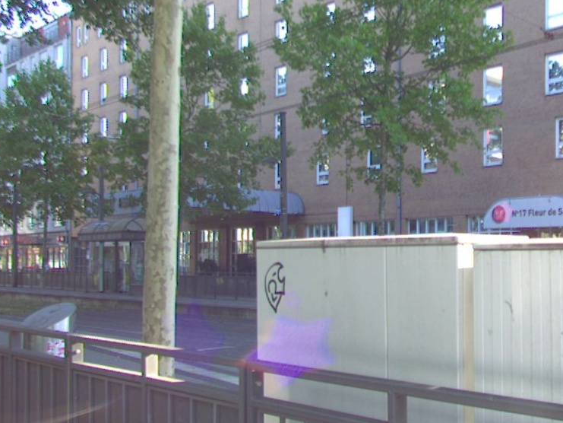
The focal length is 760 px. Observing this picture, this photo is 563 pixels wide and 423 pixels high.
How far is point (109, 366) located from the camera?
10.5 meters

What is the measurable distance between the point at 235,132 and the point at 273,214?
7898mm

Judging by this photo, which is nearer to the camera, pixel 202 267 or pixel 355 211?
pixel 355 211

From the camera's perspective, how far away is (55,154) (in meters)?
40.1

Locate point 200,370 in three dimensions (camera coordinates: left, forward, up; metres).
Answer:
(1.05, 10.28, -2.07)

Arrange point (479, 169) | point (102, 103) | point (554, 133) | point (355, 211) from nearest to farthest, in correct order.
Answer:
point (554, 133) < point (479, 169) < point (355, 211) < point (102, 103)

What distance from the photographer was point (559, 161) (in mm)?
31244

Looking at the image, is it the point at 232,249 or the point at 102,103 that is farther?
the point at 102,103

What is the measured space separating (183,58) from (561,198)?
26342 mm

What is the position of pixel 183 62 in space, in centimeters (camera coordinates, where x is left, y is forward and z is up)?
(54, 451, 82)

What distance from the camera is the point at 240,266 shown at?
4654cm

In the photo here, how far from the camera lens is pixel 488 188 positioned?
3418cm

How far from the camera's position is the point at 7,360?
36.3 feet

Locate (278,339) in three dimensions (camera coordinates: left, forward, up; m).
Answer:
(0.04, 16.50, -2.69)

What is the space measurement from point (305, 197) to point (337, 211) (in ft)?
10.3

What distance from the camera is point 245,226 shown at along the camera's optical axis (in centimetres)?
4887

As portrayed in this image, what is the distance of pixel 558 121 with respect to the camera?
1243 inches

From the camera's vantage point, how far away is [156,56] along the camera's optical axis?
437cm

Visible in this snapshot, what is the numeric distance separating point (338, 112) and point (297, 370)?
10.5 metres

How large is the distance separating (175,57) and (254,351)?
33.4 feet

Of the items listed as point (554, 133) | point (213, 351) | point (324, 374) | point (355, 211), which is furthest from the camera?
point (355, 211)

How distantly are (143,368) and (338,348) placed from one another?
4.90 m

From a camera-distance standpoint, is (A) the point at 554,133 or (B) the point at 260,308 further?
(A) the point at 554,133
